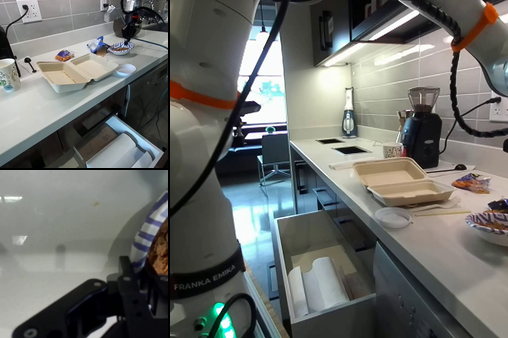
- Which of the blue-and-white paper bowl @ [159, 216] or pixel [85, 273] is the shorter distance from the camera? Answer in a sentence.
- Comparing the blue-and-white paper bowl @ [159, 216] with pixel [85, 273], the nearer to the camera is the blue-and-white paper bowl @ [159, 216].
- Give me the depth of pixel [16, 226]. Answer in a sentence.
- The distance from the camera to pixel [16, 226] is 17.8 centimeters.
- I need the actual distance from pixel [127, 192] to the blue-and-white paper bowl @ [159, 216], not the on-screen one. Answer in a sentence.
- The distance from pixel [127, 192] to the blue-and-white paper bowl @ [159, 216] is 5.7 centimeters.
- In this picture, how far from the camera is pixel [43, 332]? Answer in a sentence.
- Pixel [43, 332] is at a depth of 8.6 centimeters.
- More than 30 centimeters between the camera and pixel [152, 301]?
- No.
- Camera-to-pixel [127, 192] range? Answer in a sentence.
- Relative to the camera, pixel [127, 192] sits at a depth of 18.1 centimeters.
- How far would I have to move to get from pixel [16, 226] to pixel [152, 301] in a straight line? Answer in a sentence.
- The segment joining pixel [16, 226] and pixel [152, 301] has a length of 12.3 centimeters.
